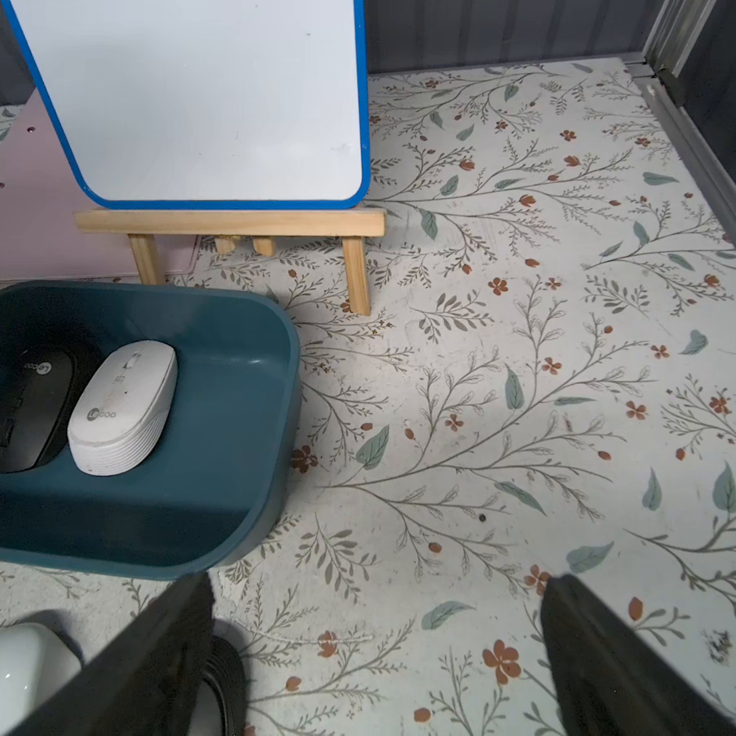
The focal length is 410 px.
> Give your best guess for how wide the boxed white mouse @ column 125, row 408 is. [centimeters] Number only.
6.0
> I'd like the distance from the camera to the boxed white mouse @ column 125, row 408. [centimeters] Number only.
28.0
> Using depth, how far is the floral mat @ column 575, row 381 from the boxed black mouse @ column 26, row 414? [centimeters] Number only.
39.1
